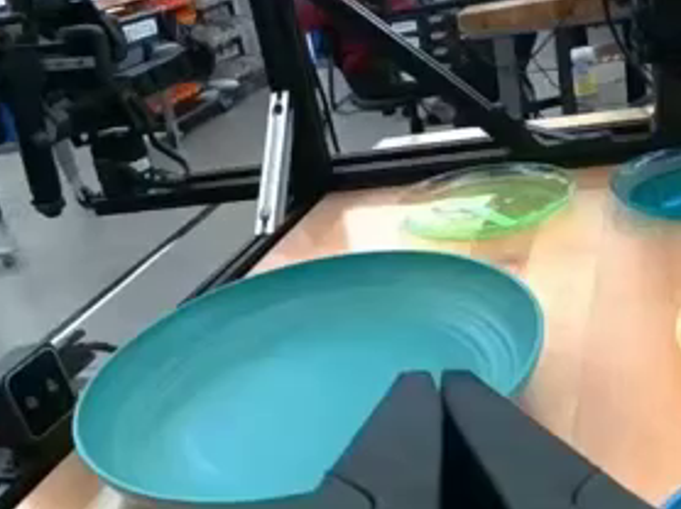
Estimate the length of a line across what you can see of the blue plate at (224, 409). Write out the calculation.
True span ≈ 25.0 cm
Edge pixels: (106, 482), (495, 269)
Apparent span = sqrt((495 - 106)^2 + (482 - 269)^2) = 443 px
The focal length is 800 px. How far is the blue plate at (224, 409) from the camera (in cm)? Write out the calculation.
Depth = focal length * true span / apparent span = 800 * 25.0 / 443 = 45.1 cm
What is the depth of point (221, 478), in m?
0.397
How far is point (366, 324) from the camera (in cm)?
50.2
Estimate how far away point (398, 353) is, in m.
0.469
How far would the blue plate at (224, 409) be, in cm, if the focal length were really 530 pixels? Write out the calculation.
Depth = focal length * true span / apparent span = 530 * 25.0 / 443 = 29.9 cm
